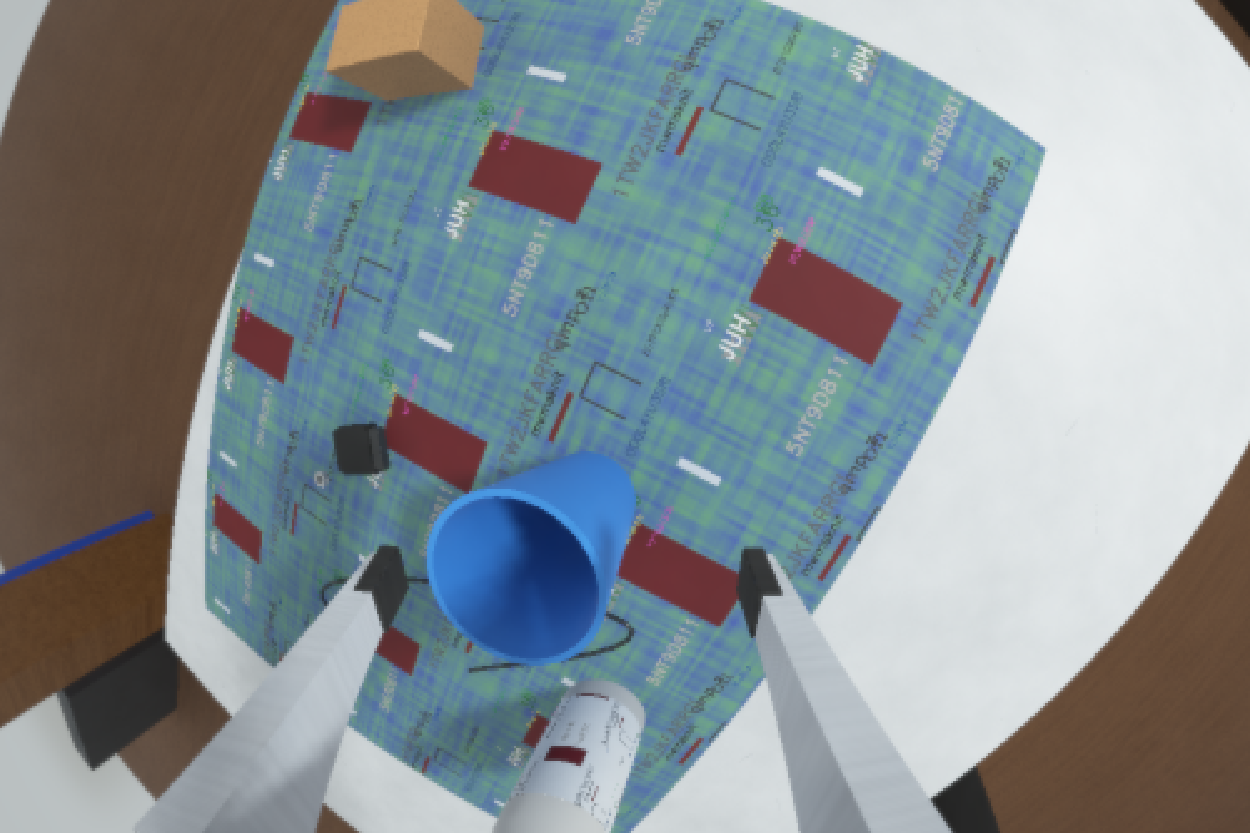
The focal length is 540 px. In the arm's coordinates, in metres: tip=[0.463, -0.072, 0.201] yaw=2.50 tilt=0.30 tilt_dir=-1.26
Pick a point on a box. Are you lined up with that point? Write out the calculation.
Box: pixel (407, 43)
Where the gripper would land: (664, 439)
Offset right in the image ~ -0.111 m
Offset up in the image ~ 0.202 m
Image right, in the arm's axes = (cos(yaw), sin(yaw)) = (cos(2.50), sin(2.50)) = (-0.801, 0.598)
Image up, in the arm's axes = (-sin(yaw), cos(yaw)) = (-0.598, -0.801)
Move = offset right * image right + offset up * image up = -0.111 * (-0.801, 0.598) + 0.202 * (-0.598, -0.801) = (-0.032, -0.228) m
New position = tip + move = (0.463, -0.072) + (-0.032, -0.228) = (0.431, -0.300) m
Distance to move = sqrt((-0.032)**2 + (-0.228)**2) = 0.230 m
Lined up (within 0.02 m)? 0.230 >= 0.02, so no
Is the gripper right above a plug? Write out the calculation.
Plug: pixel (360, 450)
Where the gripper would land: (664, 439)
Offset right in the image ~ -0.180 m
Offset up in the image ~ -0.011 m
Image right, in the arm's axes = (cos(yaw), sin(yaw)) = (cos(2.50), sin(2.50)) = (-0.801, 0.598)
Image up, in the arm's axes = (-sin(yaw), cos(yaw)) = (-0.598, -0.801)
Move = offset right * image right + offset up * image up = -0.180 * (-0.801, 0.598) + (-0.011) * (-0.598, -0.801) = (0.151, -0.099) m
New position = tip + move = (0.463, -0.072) + (0.151, -0.099) = (0.614, -0.171) m
Distance to move = sqrt(0.151**2 + (-0.099)**2) = 0.181 m
Lined up (within 0.02 m)? 0.181 >= 0.02, so no
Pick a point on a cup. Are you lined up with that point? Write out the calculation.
Cup: pixel (532, 559)
Where the gripper would land: (664, 439)
Offset right in the image ~ -0.056 m
Offset up in the image ~ -0.053 m
Image right, in the arm's axes = (cos(yaw), sin(yaw)) = (cos(2.50), sin(2.50)) = (-0.801, 0.598)
Image up, in the arm's axes = (-sin(yaw), cos(yaw)) = (-0.598, -0.801)
Move = offset right * image right + offset up * image up = -0.056 * (-0.801, 0.598) + (-0.053) * (-0.598, -0.801) = (0.077, 0.009) m
New position = tip + move = (0.463, -0.072) + (0.077, 0.009) = (0.540, -0.063) m
Distance to move = sqrt(0.077**2 + 0.009**2) = 0.078 m
Lined up (within 0.02 m)? 0.078 >= 0.02, so no
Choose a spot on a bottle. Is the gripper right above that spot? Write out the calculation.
Bottle: pixel (560, 809)
Where the gripper would land: (664, 439)
Offset right in the image ~ -0.026 m
Offset up in the image ~ -0.152 m
Image right, in the arm's axes = (cos(yaw), sin(yaw)) = (cos(2.50), sin(2.50)) = (-0.801, 0.598)
Image up, in the arm's axes = (-sin(yaw), cos(yaw)) = (-0.598, -0.801)
Move = offset right * image right + offset up * image up = -0.026 * (-0.801, 0.598) + (-0.152) * (-0.598, -0.801) = (0.112, 0.106) m
New position = tip + move = (0.463, -0.072) + (0.112, 0.106) = (0.575, 0.034) m
Distance to move = sqrt(0.112**2 + 0.106**2) = 0.154 m
Lined up (within 0.02 m)? 0.154 >= 0.02, so no
